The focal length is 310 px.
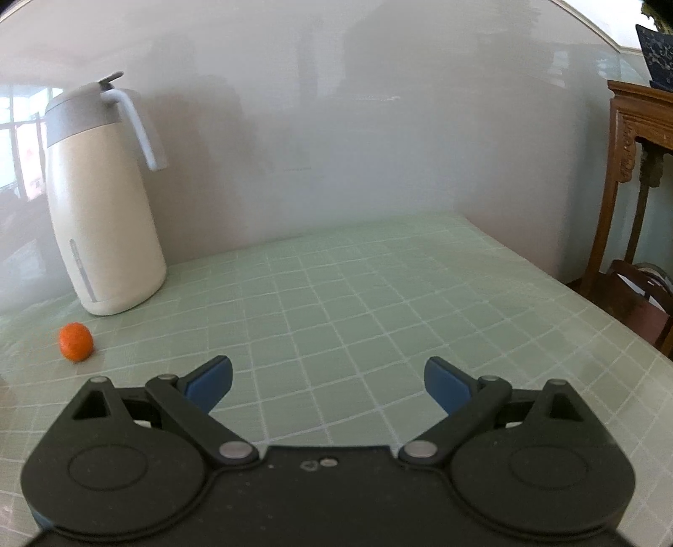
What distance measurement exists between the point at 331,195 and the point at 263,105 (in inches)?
6.61

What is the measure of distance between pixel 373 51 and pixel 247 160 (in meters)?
0.25

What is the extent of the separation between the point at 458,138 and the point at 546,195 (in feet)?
0.99

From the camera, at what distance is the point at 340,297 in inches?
12.33

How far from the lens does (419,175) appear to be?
0.48 m

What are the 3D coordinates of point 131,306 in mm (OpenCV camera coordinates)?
(-232, 24, 315)

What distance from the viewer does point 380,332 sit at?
0.858 ft

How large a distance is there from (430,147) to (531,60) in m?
0.35

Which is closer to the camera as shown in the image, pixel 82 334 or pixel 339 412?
pixel 339 412

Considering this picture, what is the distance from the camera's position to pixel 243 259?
1.317ft

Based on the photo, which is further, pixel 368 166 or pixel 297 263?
pixel 368 166

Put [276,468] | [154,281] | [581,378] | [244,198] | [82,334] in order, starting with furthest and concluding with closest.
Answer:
1. [244,198]
2. [154,281]
3. [82,334]
4. [581,378]
5. [276,468]

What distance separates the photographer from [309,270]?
0.36 meters

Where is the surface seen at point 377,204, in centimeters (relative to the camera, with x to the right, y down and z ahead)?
(7.5, -13.0, 48.2)

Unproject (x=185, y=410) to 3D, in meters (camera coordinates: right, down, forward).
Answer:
(-0.036, 0.031, 0.069)

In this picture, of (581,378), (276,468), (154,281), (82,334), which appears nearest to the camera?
(276,468)

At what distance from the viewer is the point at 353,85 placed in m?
0.39

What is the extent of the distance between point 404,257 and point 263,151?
0.24 metres

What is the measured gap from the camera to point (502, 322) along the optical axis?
0.837ft

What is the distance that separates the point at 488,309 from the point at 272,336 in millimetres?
203

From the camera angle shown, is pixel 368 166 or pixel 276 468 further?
pixel 368 166

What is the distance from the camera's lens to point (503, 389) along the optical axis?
0.260 feet

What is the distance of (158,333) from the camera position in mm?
277
